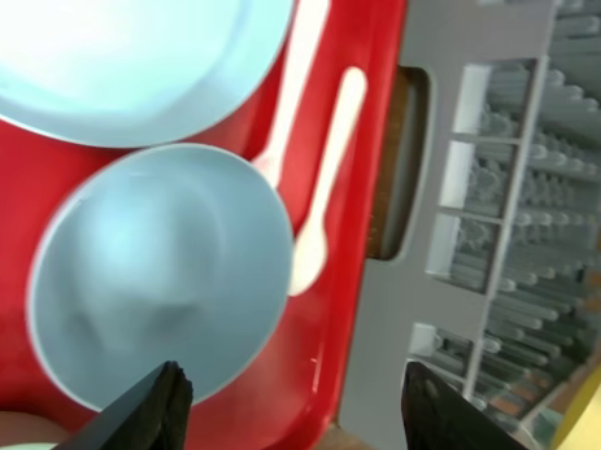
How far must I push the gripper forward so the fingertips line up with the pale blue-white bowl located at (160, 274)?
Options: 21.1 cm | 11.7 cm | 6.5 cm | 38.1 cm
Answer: 11.7 cm
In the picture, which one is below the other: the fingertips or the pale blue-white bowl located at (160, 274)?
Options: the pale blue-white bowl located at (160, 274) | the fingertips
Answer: the fingertips
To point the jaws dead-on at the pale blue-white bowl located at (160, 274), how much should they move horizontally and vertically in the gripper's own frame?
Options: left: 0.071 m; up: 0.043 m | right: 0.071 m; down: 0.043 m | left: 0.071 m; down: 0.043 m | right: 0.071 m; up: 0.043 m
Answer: left: 0.071 m; down: 0.043 m
